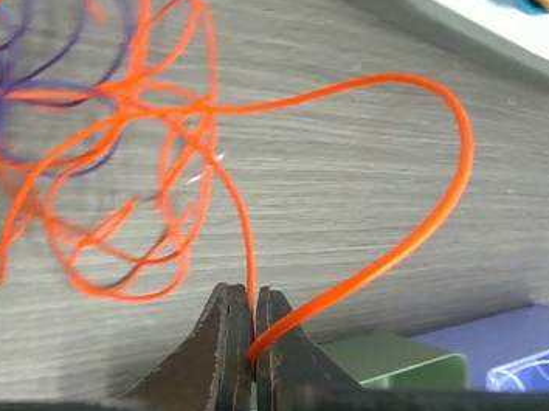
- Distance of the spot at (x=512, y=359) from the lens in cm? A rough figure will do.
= 34
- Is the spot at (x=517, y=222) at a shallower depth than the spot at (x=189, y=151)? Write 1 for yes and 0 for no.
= 0
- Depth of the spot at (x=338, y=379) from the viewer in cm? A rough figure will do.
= 9
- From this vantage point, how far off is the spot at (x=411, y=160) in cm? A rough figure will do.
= 38
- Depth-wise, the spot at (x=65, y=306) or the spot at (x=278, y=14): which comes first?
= spot at (x=65, y=306)
